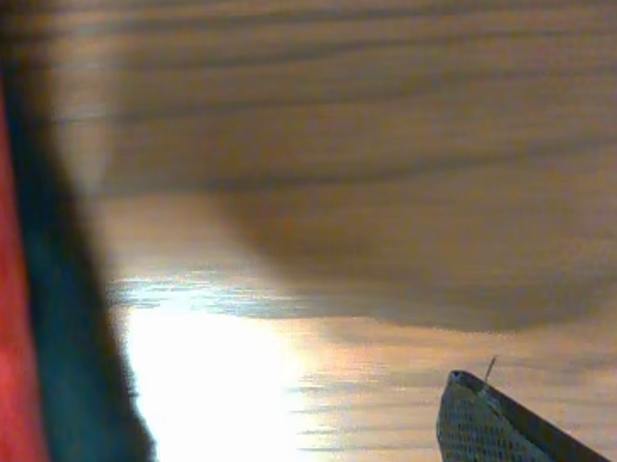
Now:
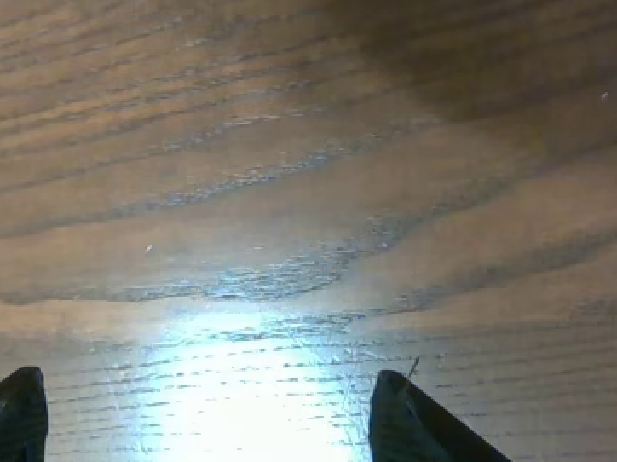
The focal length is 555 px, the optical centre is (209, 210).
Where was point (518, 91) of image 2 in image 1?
out of view
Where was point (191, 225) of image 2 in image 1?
[387, 215]
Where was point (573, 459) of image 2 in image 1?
out of view
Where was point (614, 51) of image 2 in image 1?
out of view
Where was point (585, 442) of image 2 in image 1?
out of view
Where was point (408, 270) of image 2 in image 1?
out of view
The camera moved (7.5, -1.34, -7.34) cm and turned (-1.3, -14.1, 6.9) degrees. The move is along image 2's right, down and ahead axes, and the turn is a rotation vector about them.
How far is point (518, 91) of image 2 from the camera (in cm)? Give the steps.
Match in image 1: out of view, so can't triangulate
Depth by eye ≈ 15.2 cm
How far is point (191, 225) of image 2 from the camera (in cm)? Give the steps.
Match in image 1: (387, 215)
Lens distortion: small
Corrected for the turn = (387, 215) rotated by (1.3, 14.1, -6.9) degrees = (552, 169)
Shift in x = 552 - 191 = 361 px
Pixels from centre = 552 - 209 = 343 px
Depth = (focal length * move right - pixels from centre * move ahead) / shift = (555 * 7.5 - 343 * (-7.34)) / 361 = (4162.5 - (-2517.62)) / 361 = 6680.12 / 361 = 18.5 cm
